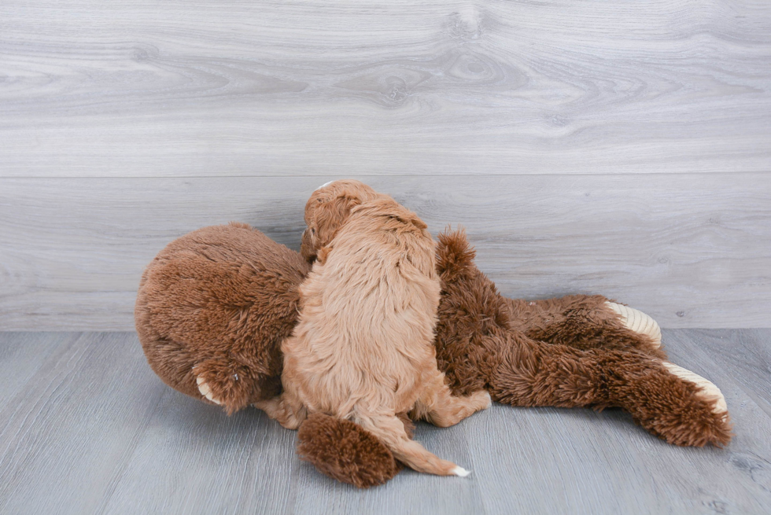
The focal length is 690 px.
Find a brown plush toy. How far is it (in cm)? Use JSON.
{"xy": [475, 346], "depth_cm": 77.1}
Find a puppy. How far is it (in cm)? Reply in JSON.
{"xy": [369, 324], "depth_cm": 66.1}
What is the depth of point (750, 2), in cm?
80.7
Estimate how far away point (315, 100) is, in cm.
81.2
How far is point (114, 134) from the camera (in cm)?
82.8
